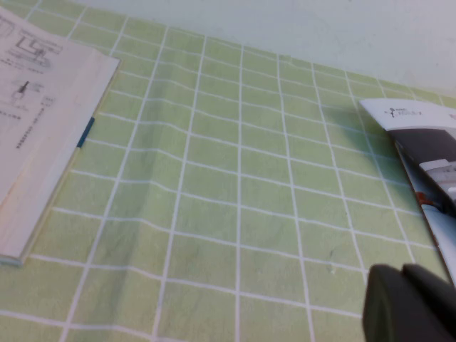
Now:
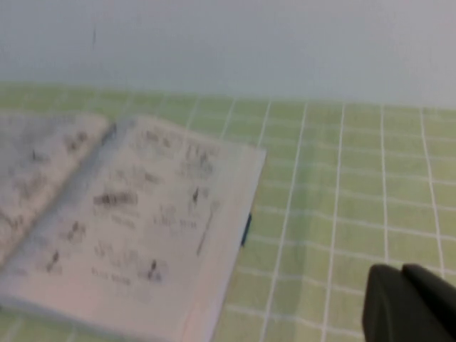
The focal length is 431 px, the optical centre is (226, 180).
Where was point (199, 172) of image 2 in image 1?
[32, 65]
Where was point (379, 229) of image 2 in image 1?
[233, 146]
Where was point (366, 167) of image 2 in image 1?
[224, 93]
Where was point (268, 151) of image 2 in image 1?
[120, 62]
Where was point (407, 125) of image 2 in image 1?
[264, 66]
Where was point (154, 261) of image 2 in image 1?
out of view
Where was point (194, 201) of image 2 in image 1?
[21, 93]
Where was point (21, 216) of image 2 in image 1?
out of view
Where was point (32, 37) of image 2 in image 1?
out of view
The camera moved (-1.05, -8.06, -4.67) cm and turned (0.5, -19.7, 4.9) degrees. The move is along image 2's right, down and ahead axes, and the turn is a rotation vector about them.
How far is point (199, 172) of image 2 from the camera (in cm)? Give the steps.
In image 1: (32, 65)
Lens distortion: small
Corrected for the turn = (32, 65) rotated by (-0.5, 19.7, -4.9) degrees = (184, 88)
Shift in y = 88 − 172 = -84 px
Pixels from centre = 88 − 180 = -92 px
Depth = (focal length × move down − pixels from centre × move ahead) ÷ shift = (431 × (-8.06) − (-92) × (-4.67)) ÷ (-84) = (-3473.86 − 429.64) ÷ (-84) = -3903.5 ÷ (-84) = 46.5 cm
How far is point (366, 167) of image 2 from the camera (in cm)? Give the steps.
In image 1: (224, 93)
Lens distortion: small
Corrected for the turn = (224, 93) rotated by (-0.5, 19.7, -4.9) degrees = (370, 86)
Shift in y = 86 − 167 = -81 px
Pixels from centre = 86 − 180 = -94 px
Depth = (focal length × move down − pixels from centre × move ahead) ÷ shift = (431 × (-8.06) − (-94) × (-4.67)) ÷ (-81) = (-3473.86 − 438.98) ÷ (-81) = -3912.84 ÷ (-81) = 48.3 cm
